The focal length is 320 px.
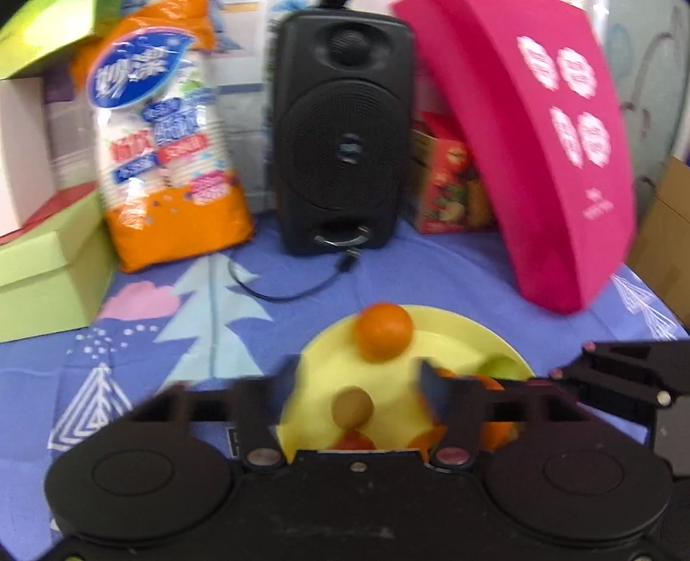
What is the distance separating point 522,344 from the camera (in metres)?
0.252

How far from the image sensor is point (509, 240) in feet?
0.951

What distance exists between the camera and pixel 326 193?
0.271 meters

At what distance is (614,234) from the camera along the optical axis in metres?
0.337

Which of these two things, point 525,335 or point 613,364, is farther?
point 525,335

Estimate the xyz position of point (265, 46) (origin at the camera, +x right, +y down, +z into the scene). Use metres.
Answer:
(-0.096, -0.255, 0.264)

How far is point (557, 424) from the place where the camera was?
0.061 meters

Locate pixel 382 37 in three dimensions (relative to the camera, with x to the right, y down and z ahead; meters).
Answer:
(0.022, -0.201, 0.204)

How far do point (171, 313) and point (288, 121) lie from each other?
0.183 meters

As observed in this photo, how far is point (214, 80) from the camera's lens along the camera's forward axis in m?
0.253

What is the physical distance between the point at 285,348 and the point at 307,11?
0.262m

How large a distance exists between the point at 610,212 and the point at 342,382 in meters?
0.411

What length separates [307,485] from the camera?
0.051m

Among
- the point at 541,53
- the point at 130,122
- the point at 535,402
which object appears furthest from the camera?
the point at 541,53

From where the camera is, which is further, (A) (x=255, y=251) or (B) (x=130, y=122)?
(A) (x=255, y=251)

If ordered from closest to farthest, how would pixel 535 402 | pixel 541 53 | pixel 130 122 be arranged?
pixel 535 402, pixel 130 122, pixel 541 53

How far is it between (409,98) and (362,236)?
0.140 meters

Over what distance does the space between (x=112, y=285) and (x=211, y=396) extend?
0.818 feet

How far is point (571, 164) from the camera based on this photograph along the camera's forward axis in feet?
0.882

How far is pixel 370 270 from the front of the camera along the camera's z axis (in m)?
0.304

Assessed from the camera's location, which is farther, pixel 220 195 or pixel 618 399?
pixel 220 195

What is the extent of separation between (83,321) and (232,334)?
144 millimetres

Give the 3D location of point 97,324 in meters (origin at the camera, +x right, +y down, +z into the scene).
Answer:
(-0.222, 0.033, 0.210)
